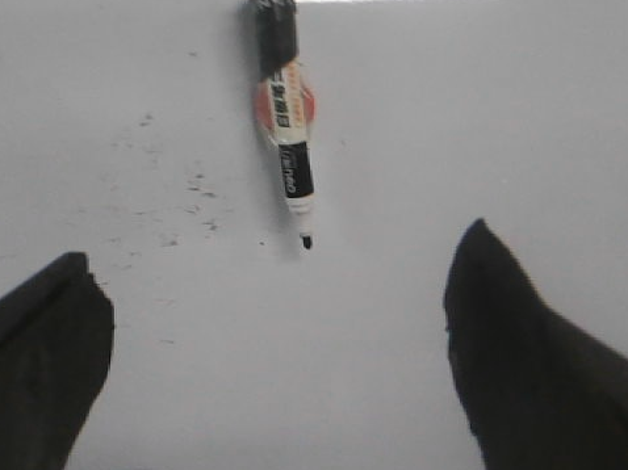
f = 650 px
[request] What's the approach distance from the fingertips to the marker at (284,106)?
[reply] Around 196 mm forward.
